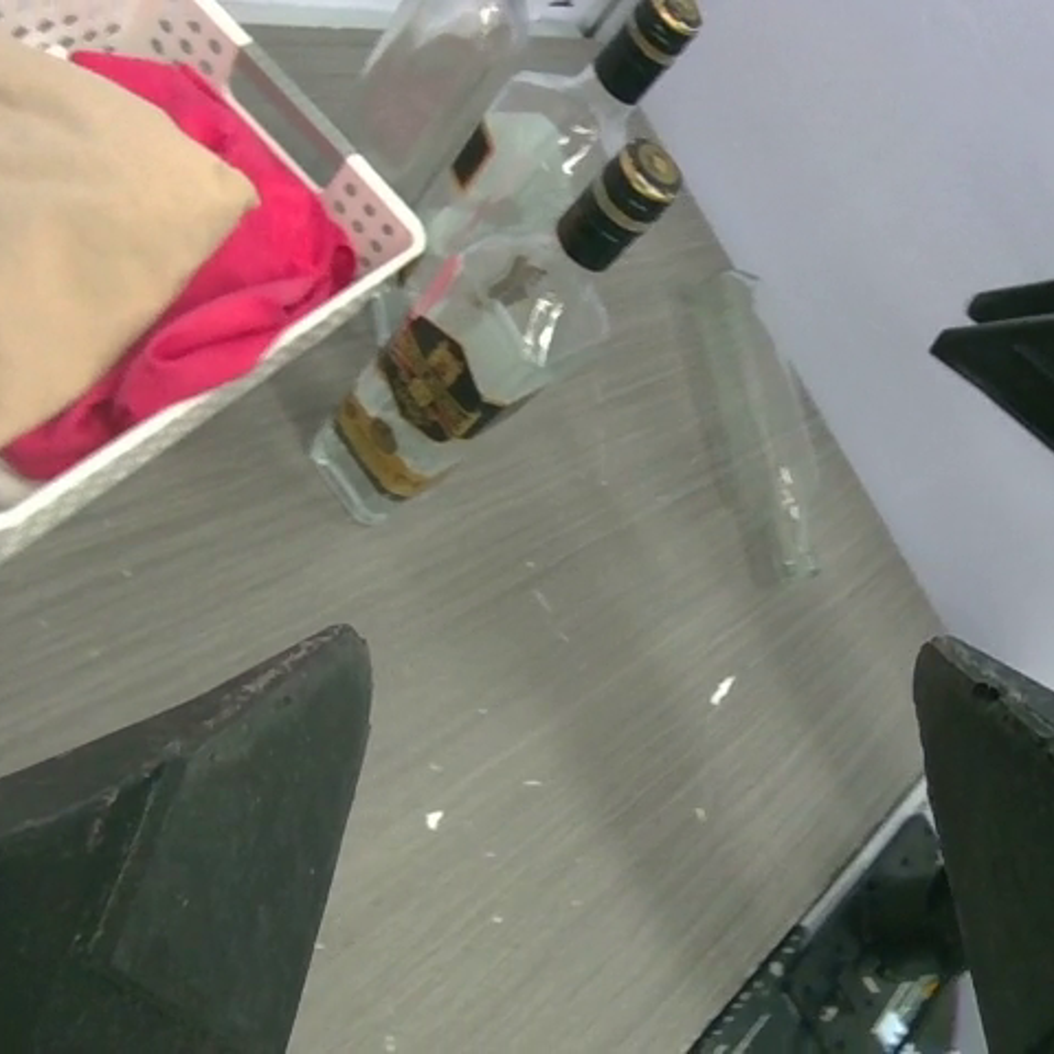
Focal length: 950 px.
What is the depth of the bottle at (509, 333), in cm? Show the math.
Real size: about 6.7 cm
Edges: (449, 261), (549, 381)
Size in the image = sqrt((549 - 449)^2 + (381 - 261)^2) = 156 px
Distance from the camera = focal length * real size / size in the image = 950 * 6.7 / 156 = 40.8 cm
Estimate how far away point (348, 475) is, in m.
0.52
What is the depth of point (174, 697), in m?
0.45
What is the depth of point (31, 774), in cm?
8.9
